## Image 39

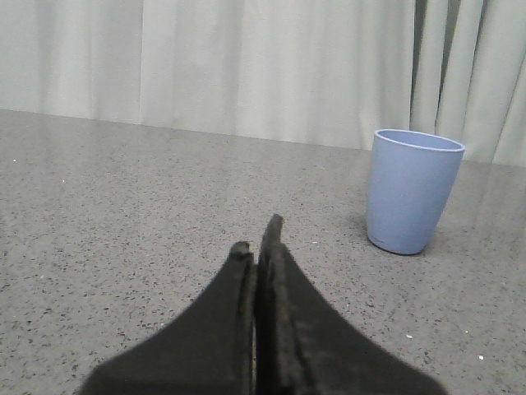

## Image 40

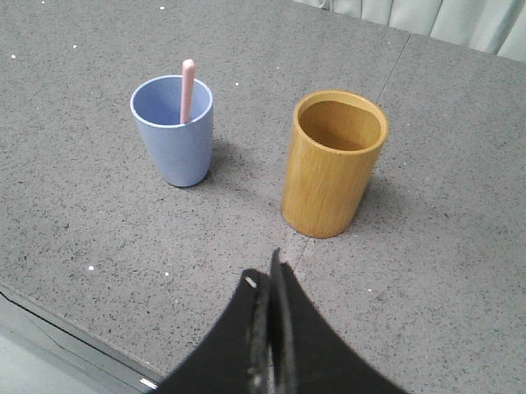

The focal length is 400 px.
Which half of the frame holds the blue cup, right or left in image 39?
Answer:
Right
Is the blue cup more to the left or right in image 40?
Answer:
Left
